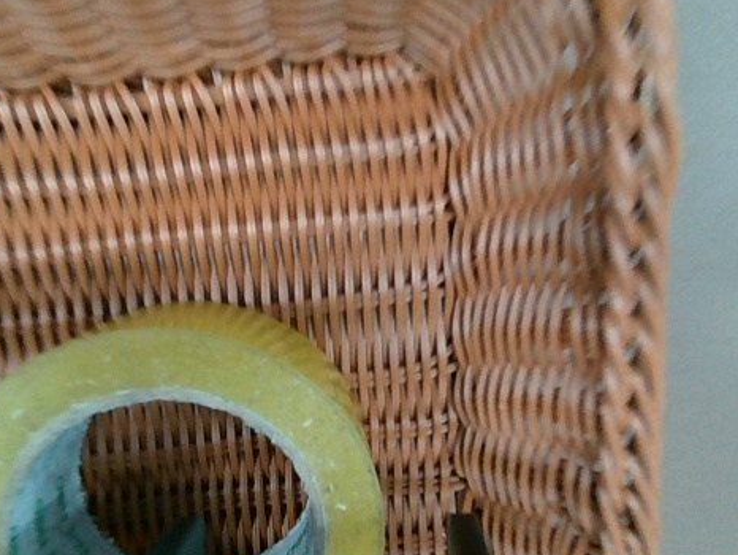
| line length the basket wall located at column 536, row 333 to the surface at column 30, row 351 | 6 inches |
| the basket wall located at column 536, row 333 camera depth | 6 inches |
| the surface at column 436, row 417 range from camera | 8 inches |
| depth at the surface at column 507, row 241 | 7 inches |
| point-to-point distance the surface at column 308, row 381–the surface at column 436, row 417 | 3 inches |
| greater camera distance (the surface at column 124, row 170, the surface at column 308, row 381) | the surface at column 124, row 170 |
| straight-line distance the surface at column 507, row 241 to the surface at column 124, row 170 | 4 inches |
